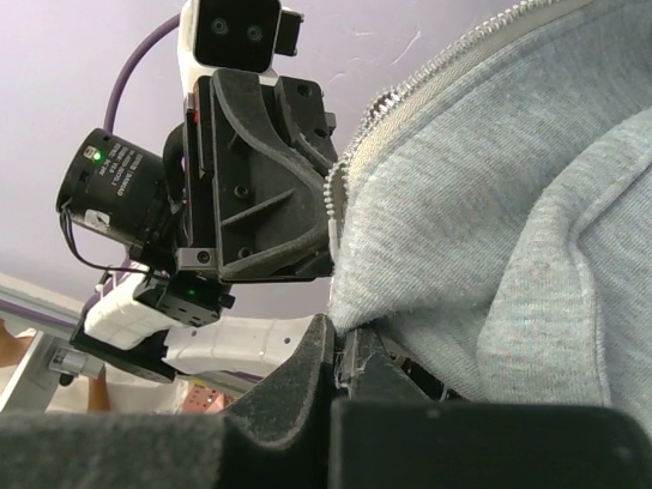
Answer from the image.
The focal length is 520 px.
Question: What's the camera depth reading for the grey fabric at pixel column 607, row 210 (millimetres)?
Answer: 133

Question: depth of the point at column 507, row 219 relative to the point at column 450, row 414, how much more
Use millimetres.
Answer: 111

Question: Depth of the point at column 414, row 273 from the viewer (millimetres)?
Answer: 135

Question: Which object has the greater depth, the point at column 476, row 294 or the point at column 52, row 318?
Answer: point at column 52, row 318

Question: Depth estimate for the point at column 300, row 61, please. Use millimetres.
Answer: 709

